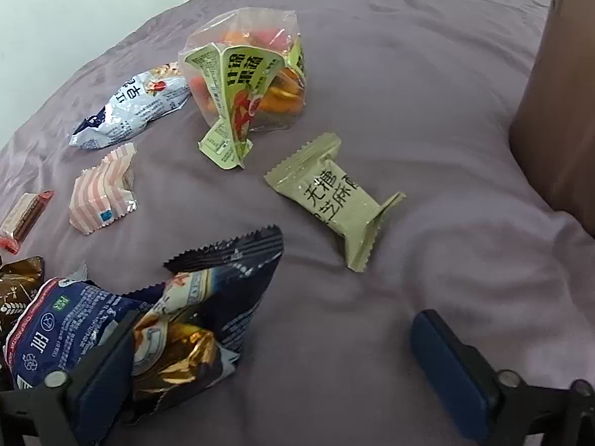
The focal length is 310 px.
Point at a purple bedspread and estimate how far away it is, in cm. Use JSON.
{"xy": [393, 51], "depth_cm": 23.5}
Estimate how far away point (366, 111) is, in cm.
18.4
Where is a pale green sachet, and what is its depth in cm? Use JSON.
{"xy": [335, 202], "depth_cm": 12.2}
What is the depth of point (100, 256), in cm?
14.4
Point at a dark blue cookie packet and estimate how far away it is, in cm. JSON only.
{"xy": [211, 314], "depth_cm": 9.6}
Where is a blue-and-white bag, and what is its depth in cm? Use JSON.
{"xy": [58, 329], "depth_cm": 9.0}
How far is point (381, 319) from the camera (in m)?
0.103
